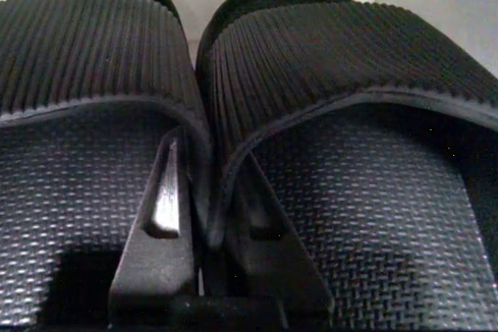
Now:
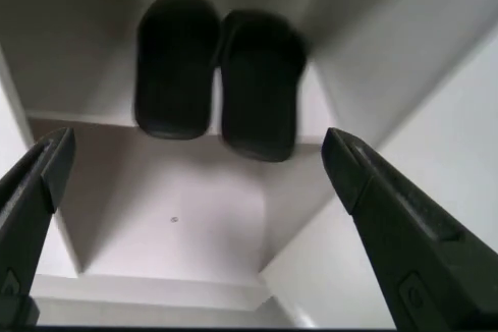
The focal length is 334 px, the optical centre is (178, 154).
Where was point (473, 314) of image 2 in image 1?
on the gripper
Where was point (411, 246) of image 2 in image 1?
on the gripper
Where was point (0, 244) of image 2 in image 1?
on the gripper
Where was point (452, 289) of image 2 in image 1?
on the gripper
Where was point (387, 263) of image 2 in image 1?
on the gripper
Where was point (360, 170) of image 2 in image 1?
on the gripper
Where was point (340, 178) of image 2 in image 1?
on the gripper
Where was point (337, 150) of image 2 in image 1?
on the gripper
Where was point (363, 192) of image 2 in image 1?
on the gripper
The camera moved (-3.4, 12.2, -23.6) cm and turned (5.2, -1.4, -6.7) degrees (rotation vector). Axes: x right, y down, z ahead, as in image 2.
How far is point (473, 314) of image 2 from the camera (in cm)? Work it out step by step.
In image 1: it moves with the camera, so can't triangulate
Estimated depth ≈ 6.3 cm
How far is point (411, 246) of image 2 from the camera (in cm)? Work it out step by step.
In image 1: it moves with the camera, so can't triangulate
Estimated depth ≈ 7.9 cm
